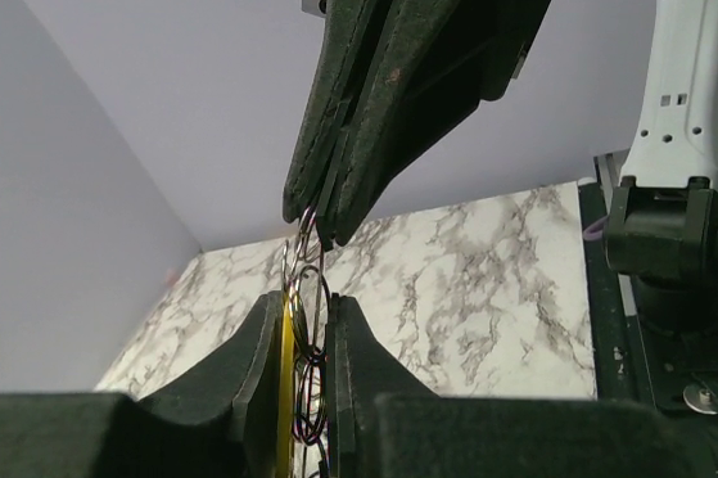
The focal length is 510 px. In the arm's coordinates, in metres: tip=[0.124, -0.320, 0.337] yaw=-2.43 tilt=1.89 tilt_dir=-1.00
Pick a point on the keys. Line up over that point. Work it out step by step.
Keys: at (287, 409)
Going straight down, the gripper lands: below the image
Gap right in the image ≈ 0.000 m
Gap up in the image ≈ -0.043 m (measured parallel to the ground, though from here the point appears above the landing spot)
Image right, in the arm's axes = (cos(yaw), sin(yaw)) = (cos(-2.43), sin(-2.43)) = (-0.757, -0.653)
Image up, in the arm's axes = (-sin(yaw), cos(yaw)) = (0.653, -0.757)
Move = gap right × image right + gap up × image up = 0.000 × (-0.757, -0.653) + (-0.043) × (0.653, -0.757) = (-0.028, 0.033) m
Target = tip + move = (0.124, -0.320) + (-0.028, 0.033) = (0.096, -0.287) m
Distance to move = √((-0.028)² + 0.033²) = 0.043 m
Lined up before the move (within 0.02 m)? 0.043 ≥ 0.02, so no
